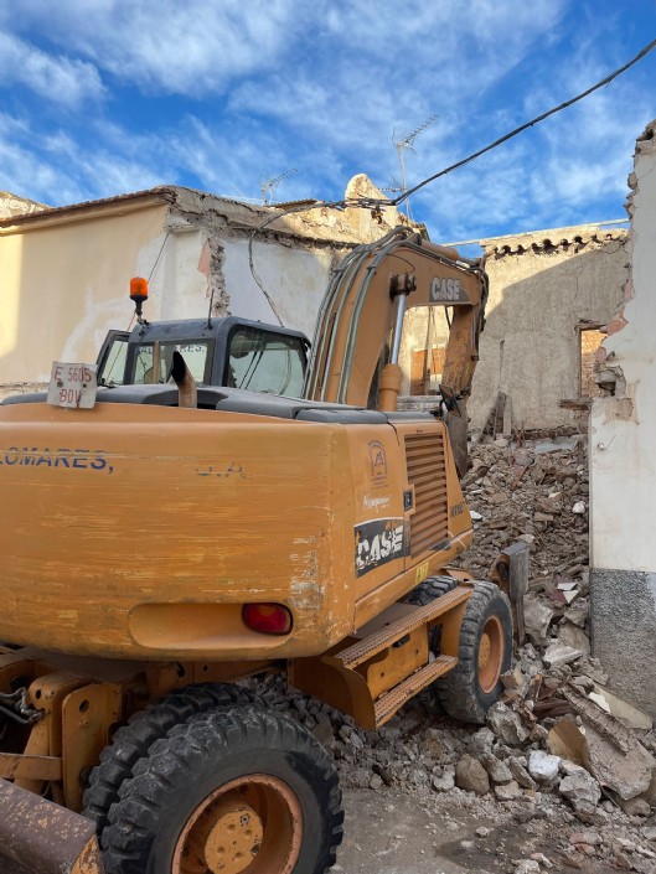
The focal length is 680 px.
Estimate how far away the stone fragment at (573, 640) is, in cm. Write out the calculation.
Endpoints: (558, 629), (590, 646)
Real size: about 30.6 cm
Apparent size = sqrt((590 - 558)^2 + (646 - 629)^2) = 36 px
Depth = focal length * real size / apparent size = 680 * 30.6 / 36 = 578.0 cm
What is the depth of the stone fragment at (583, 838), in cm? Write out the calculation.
Endpoints: (569, 837), (601, 840)
Real size: about 16.7 cm
Apparent size = sqrt((601 - 569)^2 + (840 - 837)^2) = 32 px
Depth = focal length * real size / apparent size = 680 * 16.7 / 32 = 354.9 cm
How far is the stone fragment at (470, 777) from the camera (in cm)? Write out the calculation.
Endpoints: (468, 754), (468, 792)
Real size: about 21.4 cm
Apparent size = 792 - 754 = 38 px
Depth = focal length * real size / apparent size = 680 * 21.4 / 38 = 382.9 cm
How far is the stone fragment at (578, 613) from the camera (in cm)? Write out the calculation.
Endpoints: (582, 598), (582, 628)
Real size: about 25.7 cm
Apparent size = 628 - 598 = 30 px
Depth = focal length * real size / apparent size = 680 * 25.7 / 30 = 582.5 cm
